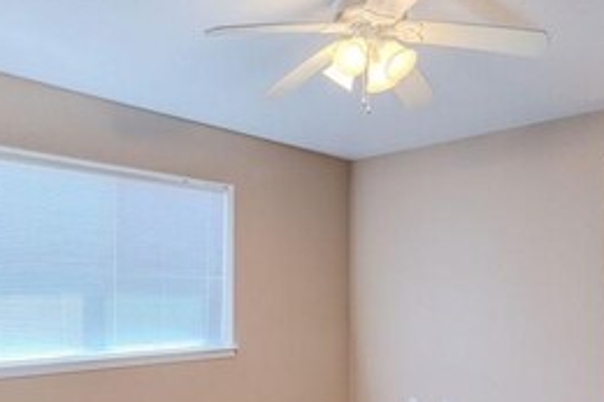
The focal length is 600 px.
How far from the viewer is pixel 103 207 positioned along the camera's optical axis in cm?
390

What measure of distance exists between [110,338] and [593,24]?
3235mm

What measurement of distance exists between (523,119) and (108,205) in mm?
2963

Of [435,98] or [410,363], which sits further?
[410,363]

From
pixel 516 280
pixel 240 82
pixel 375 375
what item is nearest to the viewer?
pixel 240 82

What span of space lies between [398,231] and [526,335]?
1436mm

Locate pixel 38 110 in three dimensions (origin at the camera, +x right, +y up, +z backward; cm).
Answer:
(-159, 51, -365)

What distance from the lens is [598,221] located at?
413 centimetres

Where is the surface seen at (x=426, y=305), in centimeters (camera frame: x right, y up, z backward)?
(105, -92, -500)

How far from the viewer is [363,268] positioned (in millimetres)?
5518

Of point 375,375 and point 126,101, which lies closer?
point 126,101

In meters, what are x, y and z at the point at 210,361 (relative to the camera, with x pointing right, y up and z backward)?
(-0.70, -1.23, -4.33)

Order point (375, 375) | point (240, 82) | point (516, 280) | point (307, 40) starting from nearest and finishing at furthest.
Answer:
point (307, 40) < point (240, 82) < point (516, 280) < point (375, 375)

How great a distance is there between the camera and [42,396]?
134 inches

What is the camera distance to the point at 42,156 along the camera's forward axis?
361 centimetres

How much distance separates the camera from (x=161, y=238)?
421 centimetres

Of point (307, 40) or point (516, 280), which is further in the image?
point (516, 280)

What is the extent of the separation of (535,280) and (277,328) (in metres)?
2.03

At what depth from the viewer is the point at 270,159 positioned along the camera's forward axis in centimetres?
501

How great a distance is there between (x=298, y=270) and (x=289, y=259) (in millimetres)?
152

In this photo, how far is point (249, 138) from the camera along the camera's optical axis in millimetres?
4871

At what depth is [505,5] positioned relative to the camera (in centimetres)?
274

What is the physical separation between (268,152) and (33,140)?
6.31ft
